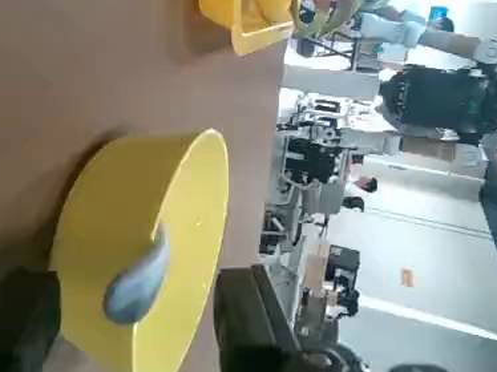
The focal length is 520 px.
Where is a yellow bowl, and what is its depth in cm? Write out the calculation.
Location: (145, 180)
Opposite edges: (108, 368), (162, 135)
Apparent size = sqrt((162 - 108)^2 + (368 - 135)^2) = 239 px
Physical size ≈ 9.4 cm
Distance = focal length * physical size / apparent size = 520 * 9.4 / 239 = 20.5 cm
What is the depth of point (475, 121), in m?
2.04
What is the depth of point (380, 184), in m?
6.67
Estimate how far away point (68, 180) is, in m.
0.21
